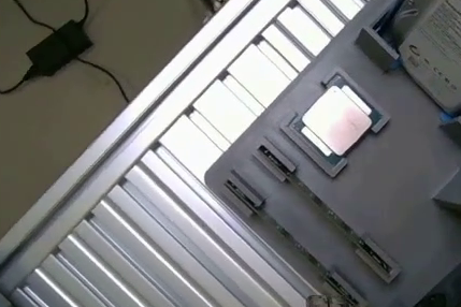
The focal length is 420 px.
Against the black adapter, in depth from the camera, the fixture is closer.
The fixture sits, compared with the black adapter, to the right in the photo.
Vertical direction in the photo, the fixture to the black adapter: up.
